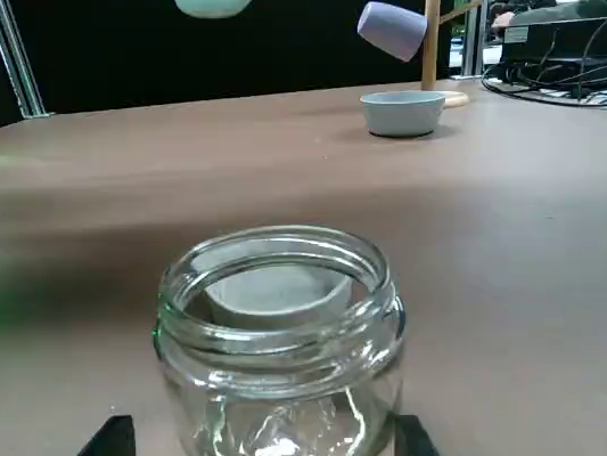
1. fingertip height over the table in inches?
The tips are 0.6 inches up.
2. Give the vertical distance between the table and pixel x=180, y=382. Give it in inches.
Its height is 0.9 inches.
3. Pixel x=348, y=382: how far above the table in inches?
It's 0.8 inches up.
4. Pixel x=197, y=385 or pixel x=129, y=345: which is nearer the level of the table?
Pixel x=129, y=345 is lower.
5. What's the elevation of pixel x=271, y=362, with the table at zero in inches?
Its height is 1.3 inches.
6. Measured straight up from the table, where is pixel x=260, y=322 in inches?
It's 1.3 inches up.
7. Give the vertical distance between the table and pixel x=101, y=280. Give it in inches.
Its height is 0.0 inches.
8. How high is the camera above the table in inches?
It's 5.3 inches up.
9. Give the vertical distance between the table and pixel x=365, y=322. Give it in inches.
It's 1.3 inches up.
